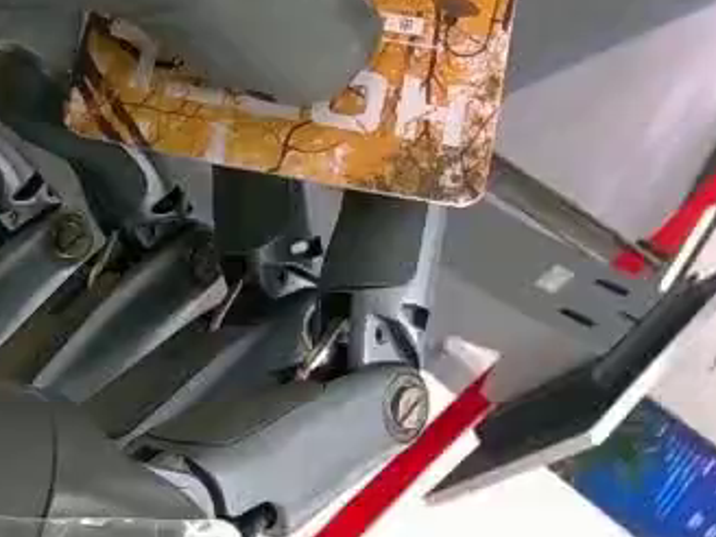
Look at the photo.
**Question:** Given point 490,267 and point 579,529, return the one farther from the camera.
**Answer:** point 579,529

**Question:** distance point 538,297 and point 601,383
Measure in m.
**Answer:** 0.17

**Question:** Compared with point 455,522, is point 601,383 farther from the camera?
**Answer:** No.

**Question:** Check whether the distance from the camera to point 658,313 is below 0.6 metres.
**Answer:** No.

